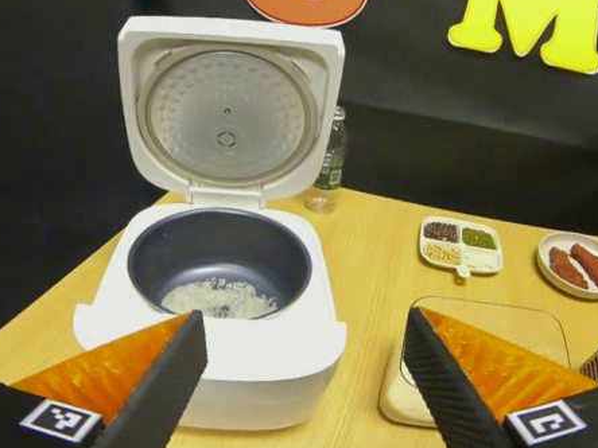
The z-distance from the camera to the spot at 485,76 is 28 in.
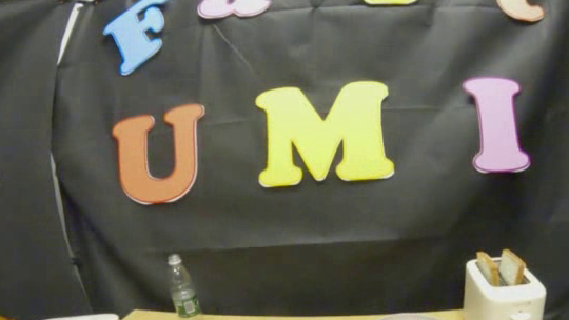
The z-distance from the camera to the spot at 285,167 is 36 in.
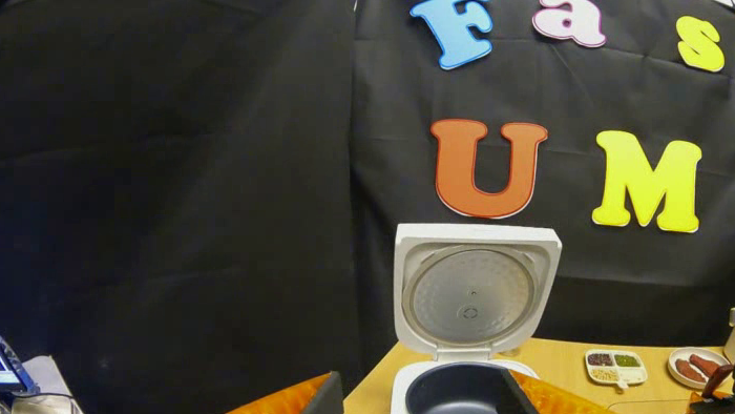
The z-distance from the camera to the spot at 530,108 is 30 in.
